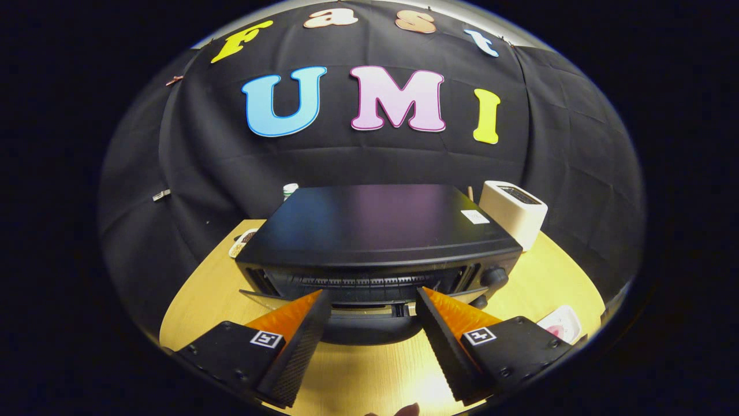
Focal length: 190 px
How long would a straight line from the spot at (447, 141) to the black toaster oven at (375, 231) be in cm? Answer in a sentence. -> The estimated distance from the black toaster oven at (375, 231) to the spot at (447, 141) is 63.6 cm.
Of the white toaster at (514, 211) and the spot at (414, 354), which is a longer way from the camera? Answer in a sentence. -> Of the white toaster at (514, 211) and the spot at (414, 354), the one with the larger depth is the white toaster at (514, 211).
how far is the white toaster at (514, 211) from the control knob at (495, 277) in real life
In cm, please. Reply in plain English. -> Straight-line distance, the control knob at (495, 277) to the white toaster at (514, 211): 31.5 cm.
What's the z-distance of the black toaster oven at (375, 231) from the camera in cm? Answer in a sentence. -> Measured from the camera, the black toaster oven at (375, 231) is 21.7 cm away.
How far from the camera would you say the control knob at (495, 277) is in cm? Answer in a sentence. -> Seen from the camera, the control knob at (495, 277) lies at a depth of 18.8 cm.
